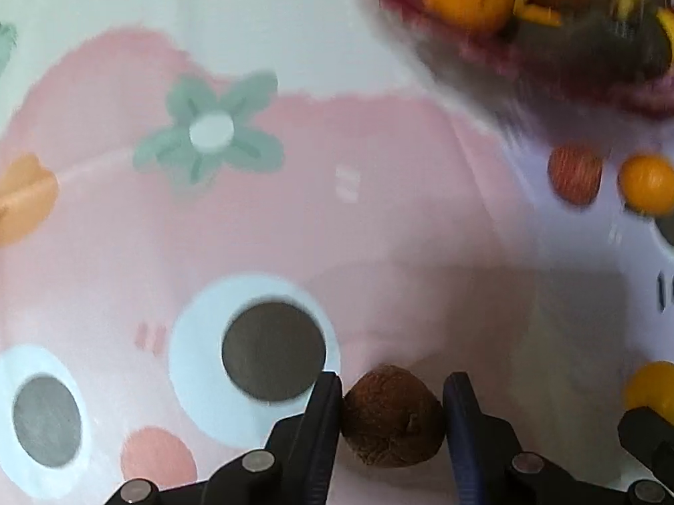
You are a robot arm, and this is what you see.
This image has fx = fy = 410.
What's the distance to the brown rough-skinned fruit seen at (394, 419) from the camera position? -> Estimated at 0.107 m.
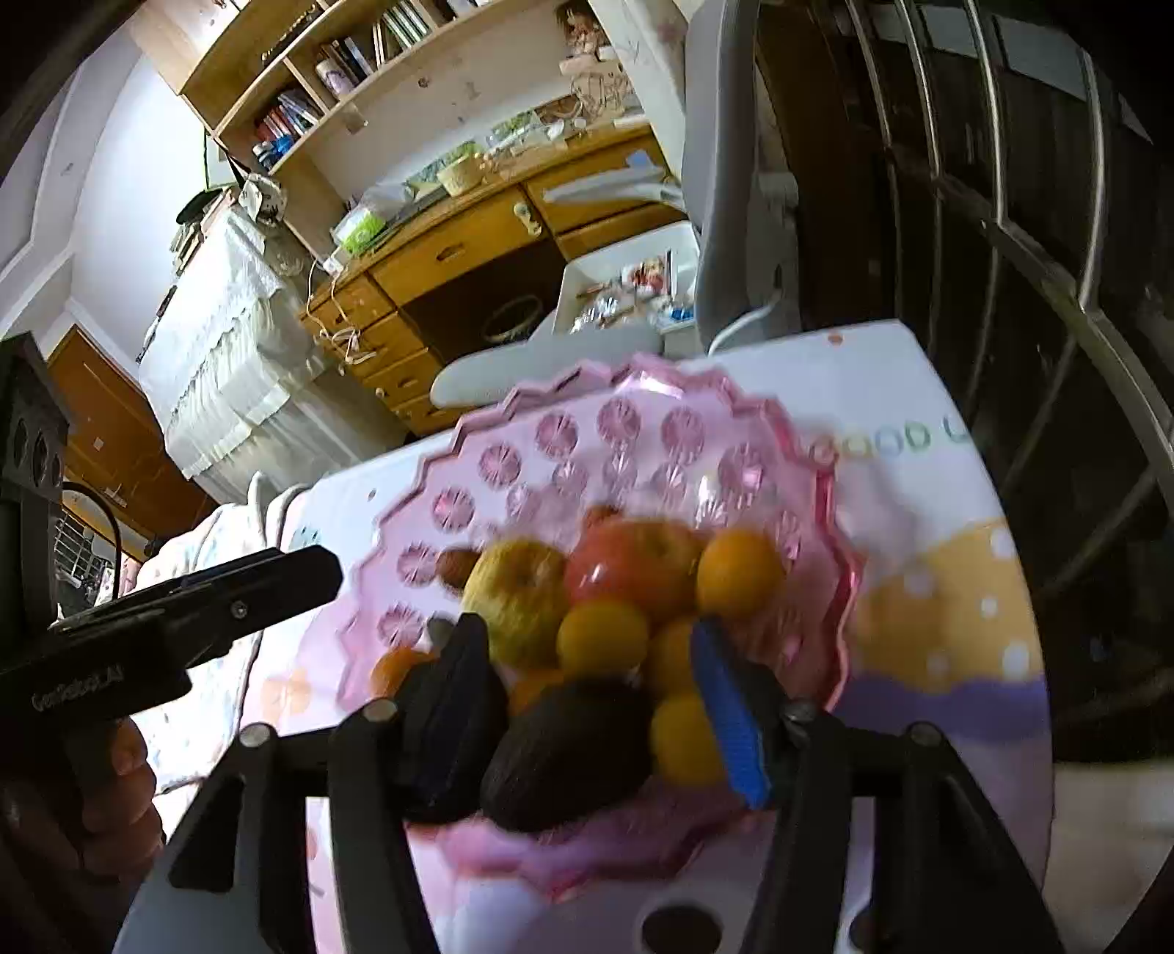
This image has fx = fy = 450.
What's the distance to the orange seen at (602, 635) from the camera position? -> Estimated at 0.158 m.
